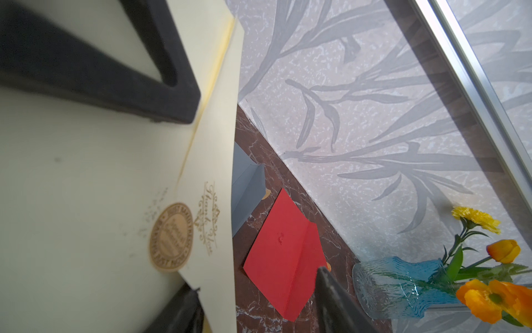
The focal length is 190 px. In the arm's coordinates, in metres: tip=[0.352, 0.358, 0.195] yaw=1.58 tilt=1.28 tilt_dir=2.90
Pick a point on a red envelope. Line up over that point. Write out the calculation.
Red envelope: at (285, 259)
Spot straight below the gripper: (152, 311)
Gap right in the image ≈ 0.220 m
Gap up in the image ≈ 0.095 m
Image right, in the arm's axes = (cos(yaw), sin(yaw)) = (cos(1.58), sin(1.58)) = (-0.009, 1.000)
Image up, in the arm's axes = (-sin(yaw), cos(yaw)) = (-1.000, -0.009)
Move = gap right × image right + gap up × image up = 0.220 × (-0.009, 1.000) + 0.095 × (-1.000, -0.009) = (-0.097, 0.219) m
Target = tip + move = (0.352, 0.358) + (-0.097, 0.219) = (0.255, 0.577) m
Distance to move = √((-0.097)² + 0.219²) = 0.240 m
Lined up to begin with (within 0.02 m)? 0.240 ≥ 0.02, so no
